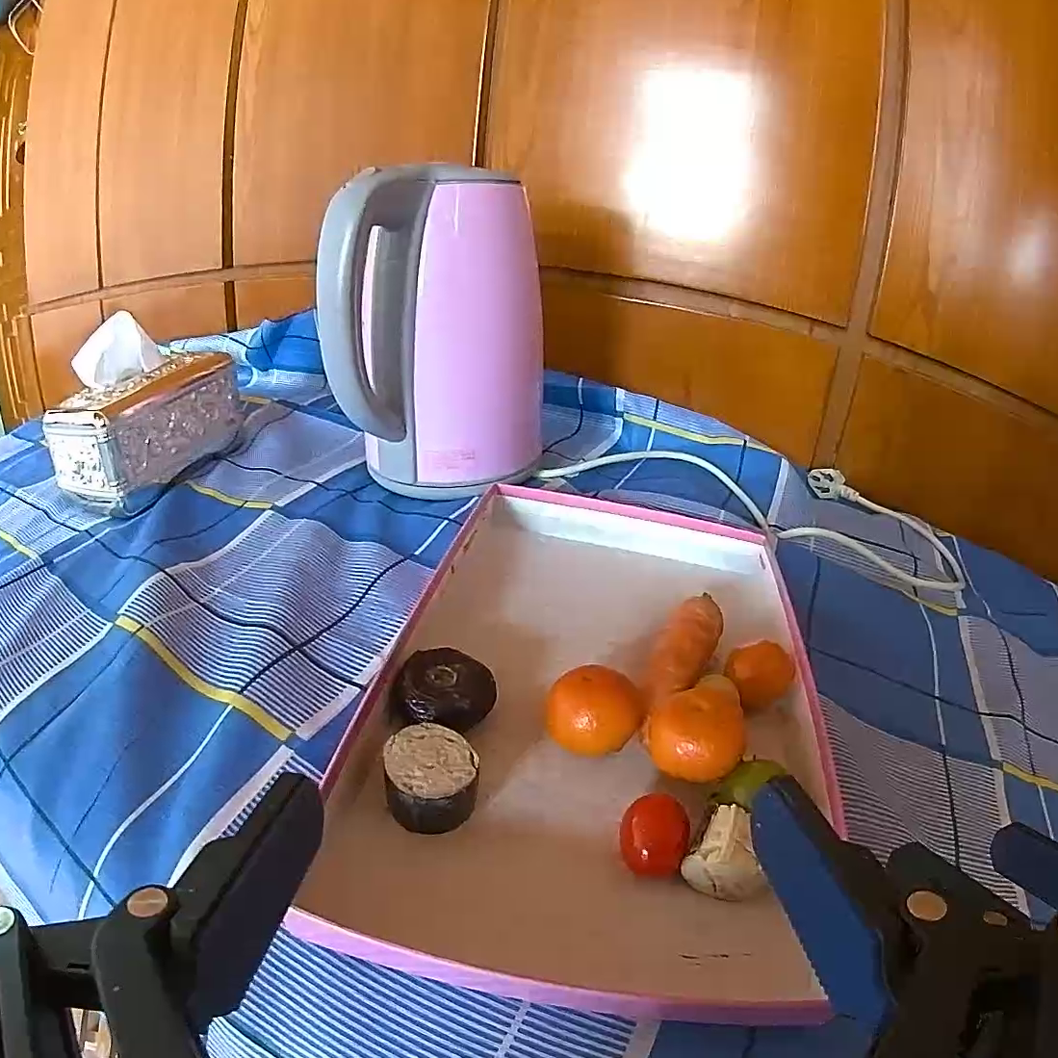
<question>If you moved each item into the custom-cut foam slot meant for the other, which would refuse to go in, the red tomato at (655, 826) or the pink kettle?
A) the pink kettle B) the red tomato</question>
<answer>A</answer>
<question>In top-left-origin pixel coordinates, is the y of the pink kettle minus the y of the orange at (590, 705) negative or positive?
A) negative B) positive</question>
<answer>A</answer>
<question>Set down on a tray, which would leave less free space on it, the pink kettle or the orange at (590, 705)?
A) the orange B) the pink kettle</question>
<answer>B</answer>
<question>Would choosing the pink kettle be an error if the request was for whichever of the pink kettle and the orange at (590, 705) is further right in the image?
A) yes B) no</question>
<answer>A</answer>
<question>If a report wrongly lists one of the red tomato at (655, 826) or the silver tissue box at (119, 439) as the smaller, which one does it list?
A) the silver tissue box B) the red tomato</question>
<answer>A</answer>
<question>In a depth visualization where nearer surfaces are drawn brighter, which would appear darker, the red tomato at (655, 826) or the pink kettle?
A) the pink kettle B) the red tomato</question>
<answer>A</answer>
